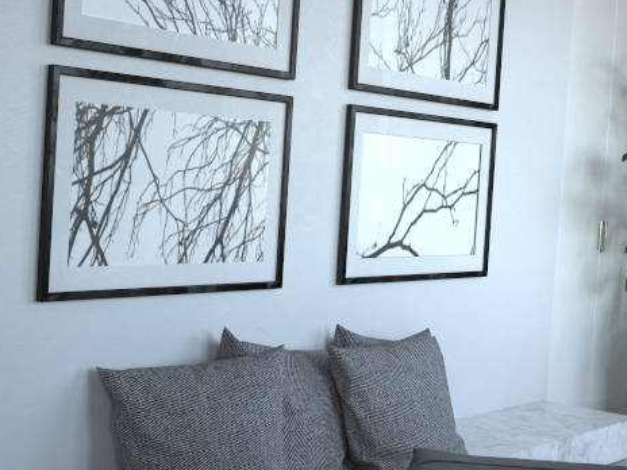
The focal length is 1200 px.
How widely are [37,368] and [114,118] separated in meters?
0.59

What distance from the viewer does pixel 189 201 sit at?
2.99 meters

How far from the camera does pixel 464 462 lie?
250cm

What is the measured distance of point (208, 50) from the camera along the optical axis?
2.99 m

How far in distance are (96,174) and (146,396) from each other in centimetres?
52

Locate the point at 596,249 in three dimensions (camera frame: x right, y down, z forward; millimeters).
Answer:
(1178, 59, 4927)

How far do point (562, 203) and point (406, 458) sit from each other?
1.82 meters

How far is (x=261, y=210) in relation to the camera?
319cm

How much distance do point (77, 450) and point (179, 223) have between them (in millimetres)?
589

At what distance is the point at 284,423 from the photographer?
121 inches

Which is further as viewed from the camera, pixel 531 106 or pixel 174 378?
pixel 531 106

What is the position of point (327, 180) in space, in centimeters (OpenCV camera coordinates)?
(4, -16, 341)

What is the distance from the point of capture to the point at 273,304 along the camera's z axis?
3.28 m

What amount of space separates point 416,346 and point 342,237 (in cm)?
38

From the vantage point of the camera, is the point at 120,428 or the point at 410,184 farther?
the point at 410,184

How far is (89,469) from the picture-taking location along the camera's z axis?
112 inches

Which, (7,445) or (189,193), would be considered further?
(189,193)

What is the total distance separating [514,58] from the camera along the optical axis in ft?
13.5

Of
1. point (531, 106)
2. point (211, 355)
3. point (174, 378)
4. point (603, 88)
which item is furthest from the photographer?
point (603, 88)

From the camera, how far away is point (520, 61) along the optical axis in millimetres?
4155

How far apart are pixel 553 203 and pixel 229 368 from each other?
1894 mm

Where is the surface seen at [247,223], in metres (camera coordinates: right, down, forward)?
(-0.17, -0.03, 3.15)

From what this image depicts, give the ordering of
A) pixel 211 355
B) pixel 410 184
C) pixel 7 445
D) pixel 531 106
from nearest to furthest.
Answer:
pixel 7 445 → pixel 211 355 → pixel 410 184 → pixel 531 106
